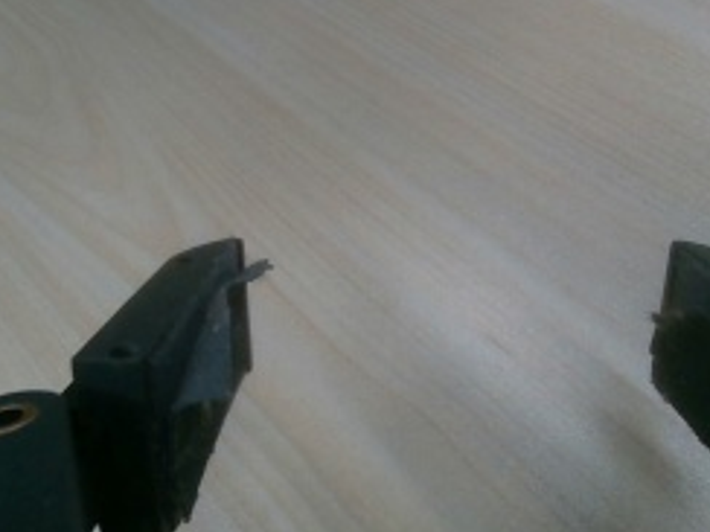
> If I'm looking through this camera, how far away is pixel (36, 274)?
(1) 167 mm
(2) 42 mm
(3) 83 mm
(4) 21 mm
(1)
> Say whether pixel (426, 210) sits closer to the lens than pixel (461, 33) does.
(1) No
(2) Yes
(2)
> Between pixel (4, 257) and pixel (568, 225), which is at greater depth?
(1) pixel (4, 257)
(2) pixel (568, 225)
(1)
> Camera-to-pixel (641, 79) range?
(1) 155 mm
(2) 78 mm
(3) 56 mm
(4) 110 mm
(1)
> Report the depth value at pixel (144, 268).
(1) 82 mm
(2) 42 mm
(3) 161 mm
(4) 21 mm
(3)
